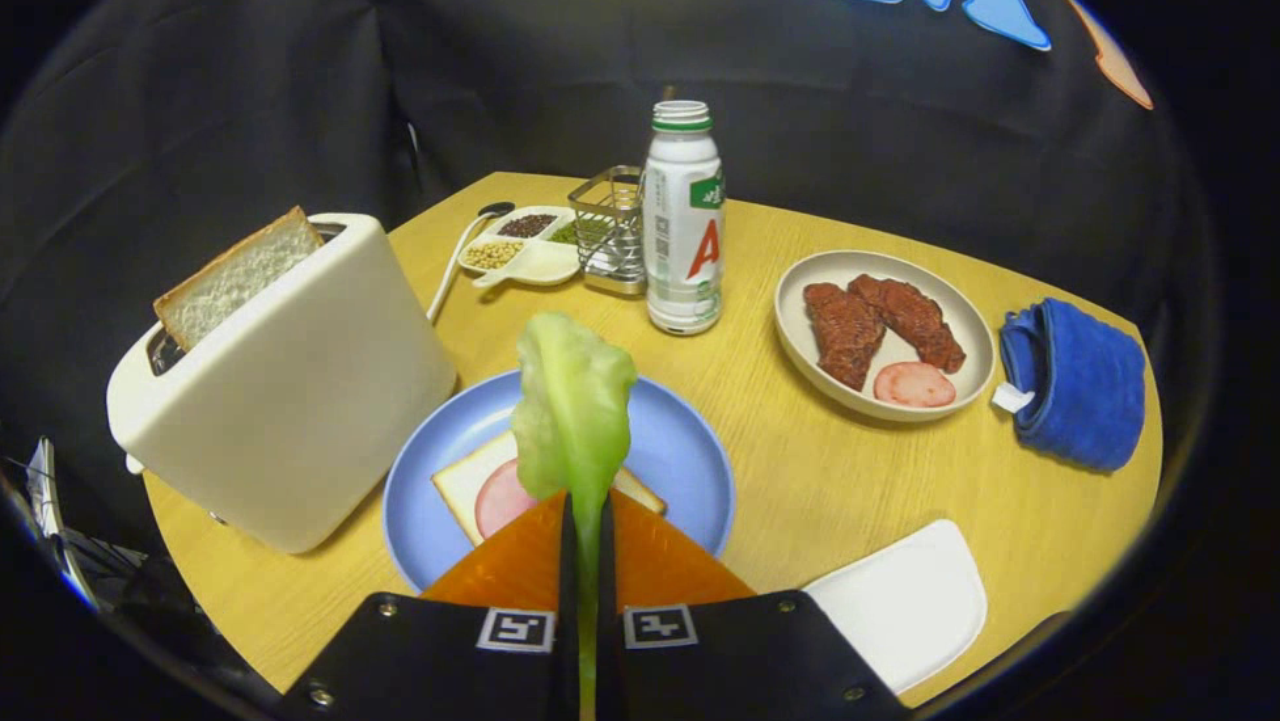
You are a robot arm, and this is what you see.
Going straight from the bottle seen at <680, 193> to the blue plate seen at <675, 458> covers 20 cm.
For the bottle seen at <680, 193>, the width is 6 cm.
Comparing how far the bottle seen at <680, 193> and the bread seen at <284, 241> are from the camera, the farther is the bottle.
